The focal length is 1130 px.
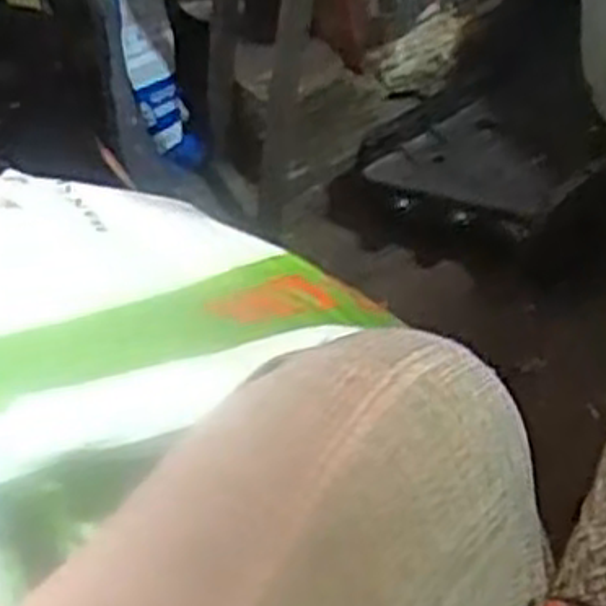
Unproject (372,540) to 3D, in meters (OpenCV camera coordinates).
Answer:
(0.020, 0.068, 0.332)

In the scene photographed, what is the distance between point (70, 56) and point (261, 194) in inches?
7.30

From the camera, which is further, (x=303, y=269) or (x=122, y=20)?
(x=122, y=20)

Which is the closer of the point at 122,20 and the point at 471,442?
the point at 471,442

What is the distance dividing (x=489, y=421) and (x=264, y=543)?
8.1cm

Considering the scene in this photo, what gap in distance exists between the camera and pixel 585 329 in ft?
2.764

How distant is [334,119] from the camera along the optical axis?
91.2cm

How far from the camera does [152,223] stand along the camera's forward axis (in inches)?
27.89

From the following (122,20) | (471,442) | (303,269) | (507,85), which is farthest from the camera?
(507,85)

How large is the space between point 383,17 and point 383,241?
0.600 feet

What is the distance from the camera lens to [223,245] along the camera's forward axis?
0.723 metres

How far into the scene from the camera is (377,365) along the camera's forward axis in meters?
0.354

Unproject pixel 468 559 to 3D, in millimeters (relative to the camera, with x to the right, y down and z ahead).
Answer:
(50, 77, 344)

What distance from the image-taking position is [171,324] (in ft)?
2.202

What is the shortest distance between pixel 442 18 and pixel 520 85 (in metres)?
0.100

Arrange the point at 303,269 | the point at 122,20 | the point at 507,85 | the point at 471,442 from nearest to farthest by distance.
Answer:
the point at 471,442 < the point at 303,269 < the point at 122,20 < the point at 507,85

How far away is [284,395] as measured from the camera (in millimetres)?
357

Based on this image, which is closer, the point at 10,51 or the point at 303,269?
the point at 303,269

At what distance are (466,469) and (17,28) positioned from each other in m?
0.628

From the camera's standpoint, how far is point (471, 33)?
96.1 centimetres

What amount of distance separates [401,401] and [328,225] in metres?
0.604

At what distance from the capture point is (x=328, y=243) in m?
0.951

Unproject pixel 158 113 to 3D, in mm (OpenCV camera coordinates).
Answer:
(-110, -145, 864)
